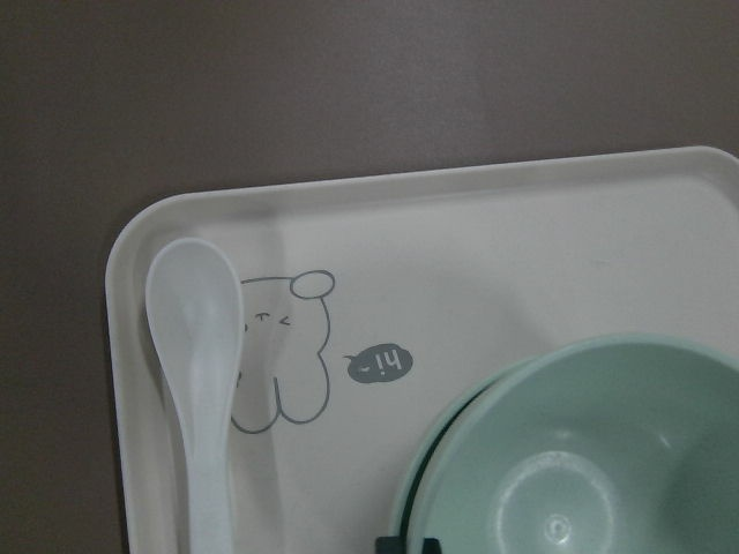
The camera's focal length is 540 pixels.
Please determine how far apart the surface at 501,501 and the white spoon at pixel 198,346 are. 12.8 centimetres
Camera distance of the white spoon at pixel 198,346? 20.7 centimetres
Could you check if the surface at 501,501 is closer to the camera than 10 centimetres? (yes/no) no
